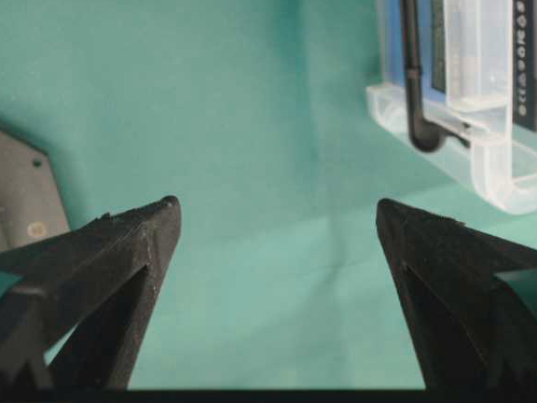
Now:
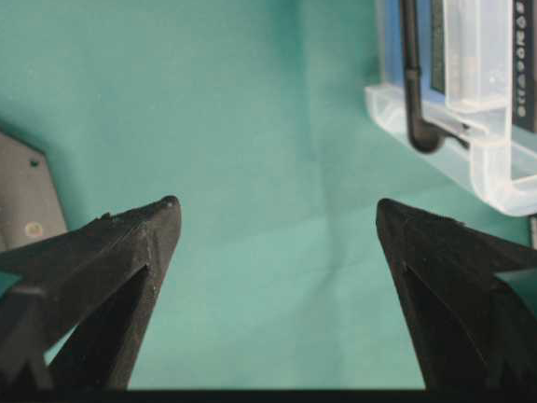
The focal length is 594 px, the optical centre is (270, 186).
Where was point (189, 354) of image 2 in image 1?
[191, 353]
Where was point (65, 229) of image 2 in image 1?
[67, 229]
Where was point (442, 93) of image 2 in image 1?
[443, 92]
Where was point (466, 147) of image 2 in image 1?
[467, 146]
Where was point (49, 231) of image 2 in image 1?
[51, 231]
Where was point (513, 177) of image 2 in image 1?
[513, 176]
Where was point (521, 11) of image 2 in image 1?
[522, 10]
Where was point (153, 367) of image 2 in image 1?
[153, 367]
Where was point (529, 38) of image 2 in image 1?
[529, 37]
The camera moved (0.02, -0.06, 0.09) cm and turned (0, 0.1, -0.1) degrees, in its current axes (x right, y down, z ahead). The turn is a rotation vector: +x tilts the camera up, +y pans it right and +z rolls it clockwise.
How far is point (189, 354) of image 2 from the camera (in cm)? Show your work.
In image 1: (191, 353)
Lens distortion: small
Corrected for the turn = (191, 353) rotated by (0, -0.1, 0.1) degrees = (190, 353)
Parallax in x = 190 - 189 = 1 px, too small to triangulate
Depth ≈ 46.7 cm
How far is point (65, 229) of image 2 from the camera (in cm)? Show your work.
In image 1: (67, 229)
Lens distortion: small
Corrected for the turn = (67, 229) rotated by (0, -0.1, 0.1) degrees = (66, 229)
Parallax in x = 66 - 65 = 1 px, too small to triangulate
Depth ≈ 39.9 cm
